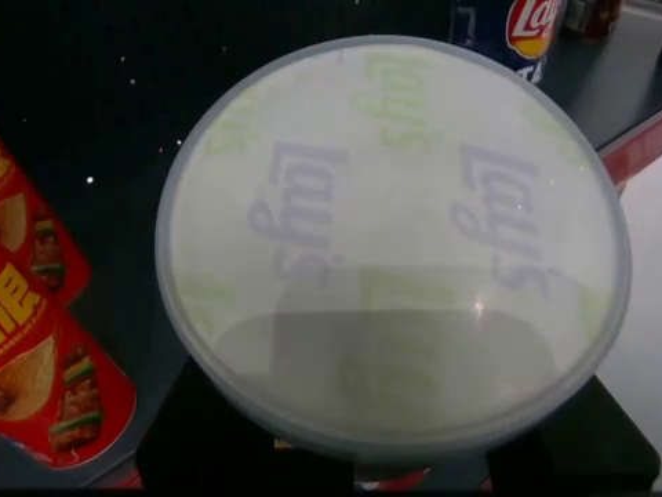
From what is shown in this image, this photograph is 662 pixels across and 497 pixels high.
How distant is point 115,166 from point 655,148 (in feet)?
1.831

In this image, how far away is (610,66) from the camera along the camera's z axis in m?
0.550

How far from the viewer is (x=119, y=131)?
453mm

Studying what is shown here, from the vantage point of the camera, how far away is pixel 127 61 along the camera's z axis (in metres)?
0.429

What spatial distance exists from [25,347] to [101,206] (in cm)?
26.9

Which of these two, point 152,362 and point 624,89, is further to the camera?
point 624,89

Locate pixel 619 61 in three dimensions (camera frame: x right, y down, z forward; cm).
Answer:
(35.5, -23.0, 55.7)

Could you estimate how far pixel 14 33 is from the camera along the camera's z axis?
37.5 cm

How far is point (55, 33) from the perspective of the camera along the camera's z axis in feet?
1.278

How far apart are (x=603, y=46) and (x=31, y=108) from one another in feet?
2.174

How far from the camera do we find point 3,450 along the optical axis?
277 millimetres

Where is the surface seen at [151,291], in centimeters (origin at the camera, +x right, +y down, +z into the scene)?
(-14.2, 3.4, 35.7)

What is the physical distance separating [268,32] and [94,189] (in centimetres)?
24.6

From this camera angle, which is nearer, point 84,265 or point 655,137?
point 84,265

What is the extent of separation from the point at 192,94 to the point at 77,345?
0.324 metres

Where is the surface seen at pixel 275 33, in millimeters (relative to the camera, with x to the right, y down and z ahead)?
(-61, -234, 499)

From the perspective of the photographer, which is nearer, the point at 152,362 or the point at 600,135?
the point at 152,362

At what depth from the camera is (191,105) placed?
48.2 cm

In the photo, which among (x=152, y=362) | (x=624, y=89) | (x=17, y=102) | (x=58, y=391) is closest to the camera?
(x=58, y=391)

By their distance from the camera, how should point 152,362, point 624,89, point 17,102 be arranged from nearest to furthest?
point 152,362
point 17,102
point 624,89

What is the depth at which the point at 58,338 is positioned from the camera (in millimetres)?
218

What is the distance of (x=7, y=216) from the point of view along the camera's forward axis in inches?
11.68
